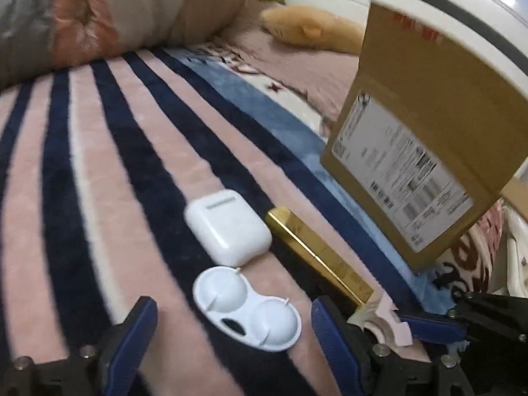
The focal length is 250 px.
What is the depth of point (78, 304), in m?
0.115
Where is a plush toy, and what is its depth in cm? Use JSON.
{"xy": [310, 29], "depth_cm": 31.6}
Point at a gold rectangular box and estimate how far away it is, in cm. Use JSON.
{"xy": [319, 257], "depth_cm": 15.3}
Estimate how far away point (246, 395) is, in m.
0.108
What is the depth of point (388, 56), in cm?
12.7
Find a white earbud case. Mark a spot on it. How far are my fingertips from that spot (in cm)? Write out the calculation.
Where the fingertips would meet: pixel (234, 298), depth: about 13.1 cm
White earbud case: pixel (228, 230), depth: about 15.0 cm
Forward = object depth - fingertip depth = 15.0 - 13.1 = 1.9 cm
Right of the fingertips: about -0.4 cm
Down from the fingertips: about -3.6 cm
Straight-line distance = sqrt(forward^2 + right^2 + down^2) = sqrt(1.9^2 + (-0.4)^2 + (-3.6)^2) = 4.1 cm
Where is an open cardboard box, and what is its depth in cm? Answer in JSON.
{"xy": [434, 138], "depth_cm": 13.0}
